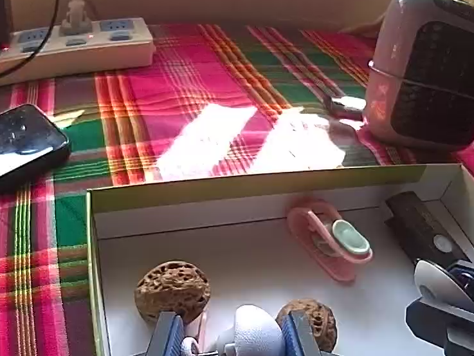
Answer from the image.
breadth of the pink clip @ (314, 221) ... 2.7 cm.
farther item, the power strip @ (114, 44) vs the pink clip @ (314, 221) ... The power strip.
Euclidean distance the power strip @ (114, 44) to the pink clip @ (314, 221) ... 24.2 cm.
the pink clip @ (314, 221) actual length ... 4.5 cm.
